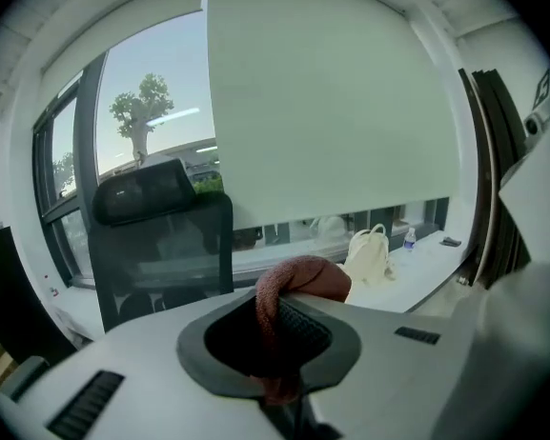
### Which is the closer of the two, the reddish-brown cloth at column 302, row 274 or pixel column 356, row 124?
reddish-brown cloth at column 302, row 274

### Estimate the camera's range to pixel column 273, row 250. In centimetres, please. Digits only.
100.2

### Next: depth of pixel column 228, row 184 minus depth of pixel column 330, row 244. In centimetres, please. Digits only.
-44.6

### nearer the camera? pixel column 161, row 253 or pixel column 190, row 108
pixel column 161, row 253

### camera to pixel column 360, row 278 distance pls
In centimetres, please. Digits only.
65.6

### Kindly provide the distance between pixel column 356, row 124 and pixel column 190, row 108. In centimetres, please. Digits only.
69.0

